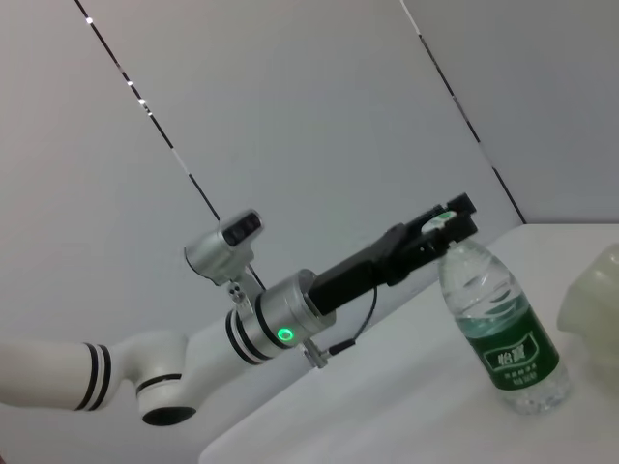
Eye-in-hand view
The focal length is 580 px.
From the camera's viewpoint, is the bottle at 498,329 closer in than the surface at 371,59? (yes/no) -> yes
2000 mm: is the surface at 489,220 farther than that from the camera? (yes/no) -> no
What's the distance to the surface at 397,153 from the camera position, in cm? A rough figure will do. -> 89 cm
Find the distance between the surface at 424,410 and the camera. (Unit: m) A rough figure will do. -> 0.59 m
